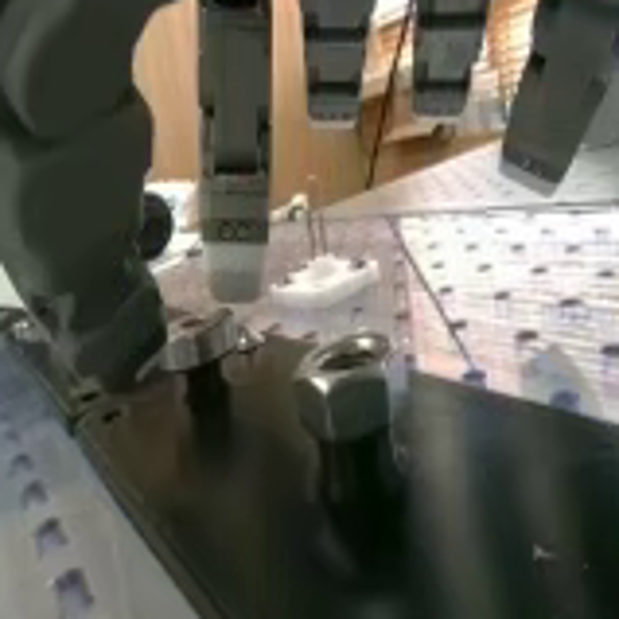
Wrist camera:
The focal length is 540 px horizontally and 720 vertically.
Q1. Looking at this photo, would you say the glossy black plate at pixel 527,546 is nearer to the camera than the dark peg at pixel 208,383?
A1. yes

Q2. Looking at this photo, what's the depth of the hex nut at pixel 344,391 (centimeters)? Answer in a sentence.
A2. The range from the camera to the hex nut at pixel 344,391 is 9.1 centimeters.

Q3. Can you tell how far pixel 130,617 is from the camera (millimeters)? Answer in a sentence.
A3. The camera sees pixel 130,617 at a depth of 96 millimeters.

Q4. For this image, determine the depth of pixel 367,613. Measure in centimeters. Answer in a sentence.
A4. The distance between the lens and pixel 367,613 is 7.5 centimeters.

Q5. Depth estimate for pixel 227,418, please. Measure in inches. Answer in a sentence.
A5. Pixel 227,418 appears at a camera distance of 5.5 inches.

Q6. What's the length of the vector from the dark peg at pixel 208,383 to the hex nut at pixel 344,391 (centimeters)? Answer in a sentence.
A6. Taking depth into account, the dark peg at pixel 208,383 and the hex nut at pixel 344,391 are 7.2 centimeters apart.

